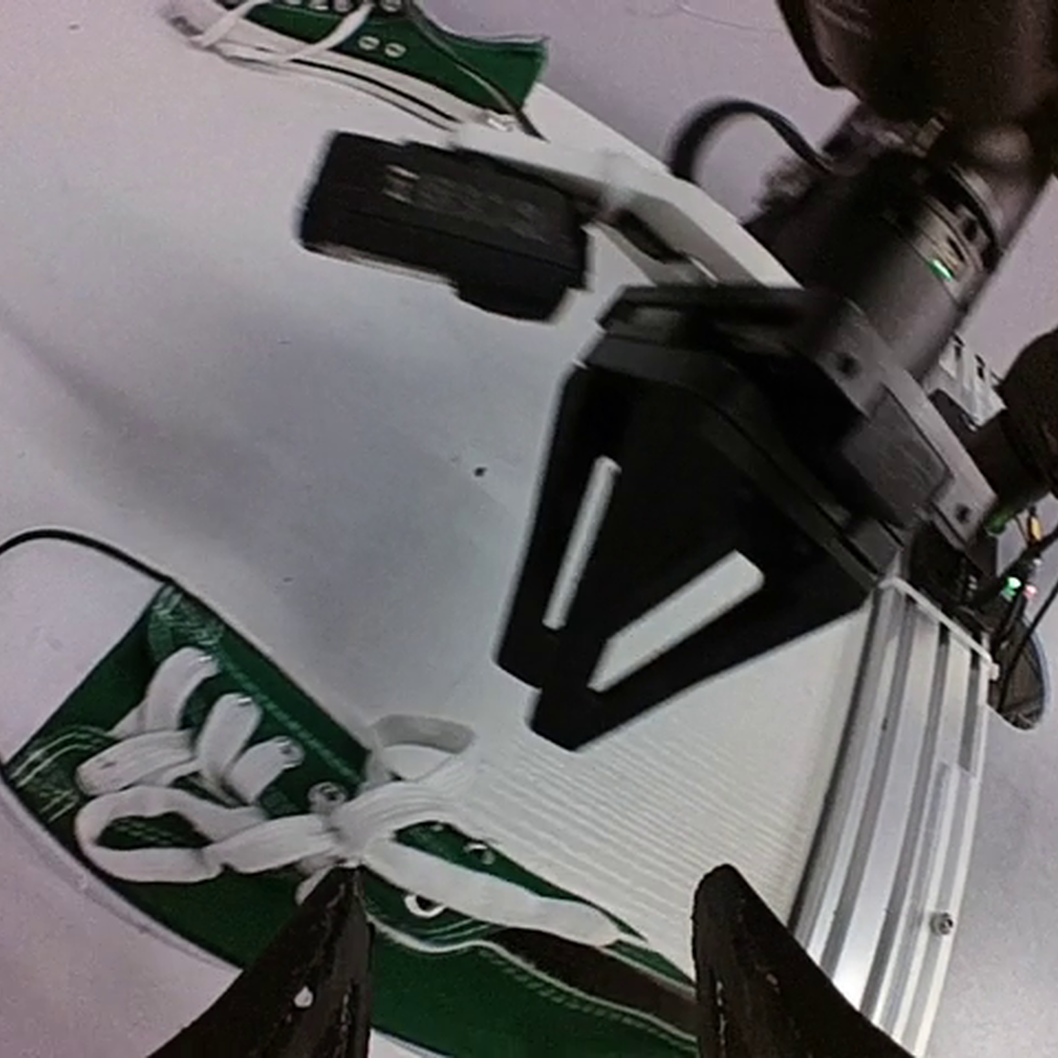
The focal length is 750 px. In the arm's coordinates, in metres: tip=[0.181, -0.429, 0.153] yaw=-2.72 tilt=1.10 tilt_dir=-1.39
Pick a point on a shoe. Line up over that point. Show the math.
Shoe: pixel (159, 759)
Going straight down, the gripper lands at: (344, 928)
Error right in the image ≈ -0.060 m
Error up in the image ≈ 0.032 m
Image right, in the arm's axes = (cos(yaw), sin(yaw)) = (cos(-2.72), sin(-2.72)) = (-0.912, -0.409)
Image up, in the arm's axes = (-sin(yaw), cos(yaw)) = (0.409, -0.912)
Move = error right × image right + error up × image up = -0.060 × (-0.912, -0.409) + 0.032 × (0.409, -0.912) = (0.068, -0.005) m
Target = tip + move = (0.181, -0.429) + (0.068, -0.005) = (0.249, -0.434) m
Distance to move = √(0.068² + (-0.005)²) = 0.068 m
Lined up before the move (within 0.02 m)? 0.068 ≥ 0.02, so no
